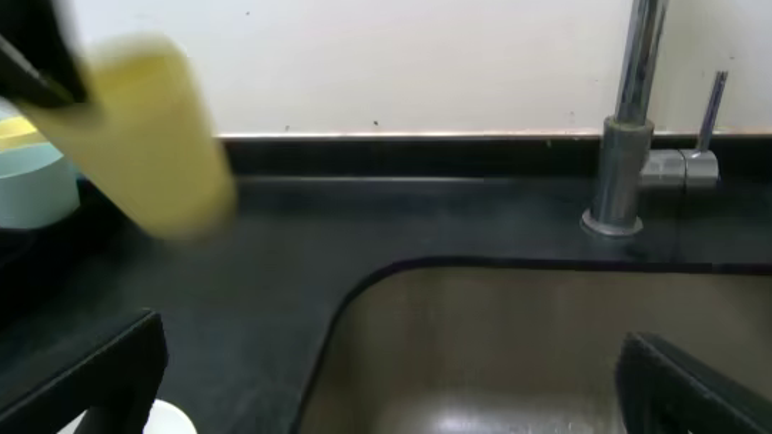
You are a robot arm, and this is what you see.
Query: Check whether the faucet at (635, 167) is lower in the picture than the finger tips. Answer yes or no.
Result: No
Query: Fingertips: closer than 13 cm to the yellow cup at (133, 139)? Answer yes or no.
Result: No
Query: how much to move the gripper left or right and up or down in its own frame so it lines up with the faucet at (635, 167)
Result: Right 18.8 cm / down 8.7 cm
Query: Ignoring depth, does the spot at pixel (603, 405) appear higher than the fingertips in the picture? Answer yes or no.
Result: No
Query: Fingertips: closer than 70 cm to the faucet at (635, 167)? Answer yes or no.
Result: Yes
